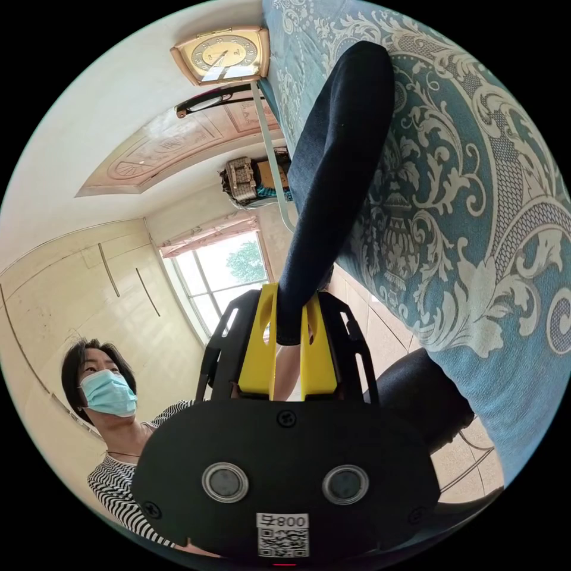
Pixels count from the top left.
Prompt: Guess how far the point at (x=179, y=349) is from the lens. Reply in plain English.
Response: Estimated at 3.2 meters.

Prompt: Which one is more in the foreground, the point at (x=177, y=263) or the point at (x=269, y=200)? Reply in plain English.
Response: The point at (x=269, y=200), it seems.

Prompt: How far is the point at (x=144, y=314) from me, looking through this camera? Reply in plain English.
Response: Close to 2.5 meters.

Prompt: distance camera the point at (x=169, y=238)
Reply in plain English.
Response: It's roughly 2.8 meters from the lens.

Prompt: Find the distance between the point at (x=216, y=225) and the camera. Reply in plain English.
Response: Somewhere near 2.7 meters.

